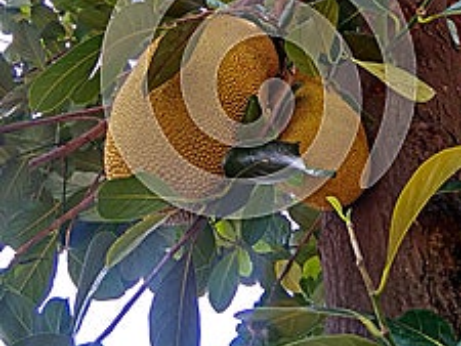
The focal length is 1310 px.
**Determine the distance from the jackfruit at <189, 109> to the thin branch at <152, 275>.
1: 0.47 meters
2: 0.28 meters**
1

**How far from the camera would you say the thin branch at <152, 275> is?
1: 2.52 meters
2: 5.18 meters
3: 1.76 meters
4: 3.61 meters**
1

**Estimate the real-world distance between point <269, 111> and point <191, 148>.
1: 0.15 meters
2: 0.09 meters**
1

